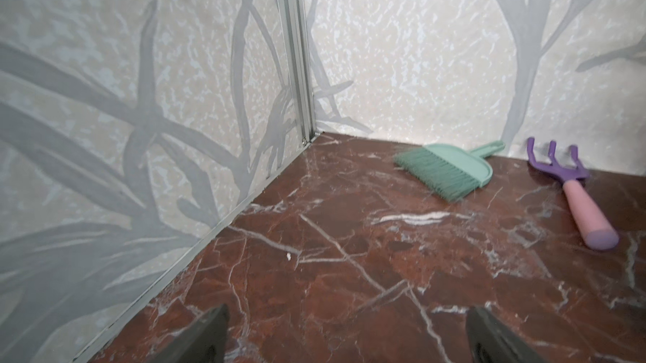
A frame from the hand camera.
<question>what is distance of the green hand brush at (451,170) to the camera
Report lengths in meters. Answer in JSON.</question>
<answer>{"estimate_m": 0.365}</answer>
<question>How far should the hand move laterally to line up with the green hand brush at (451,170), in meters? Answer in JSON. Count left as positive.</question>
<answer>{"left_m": -0.160}</answer>
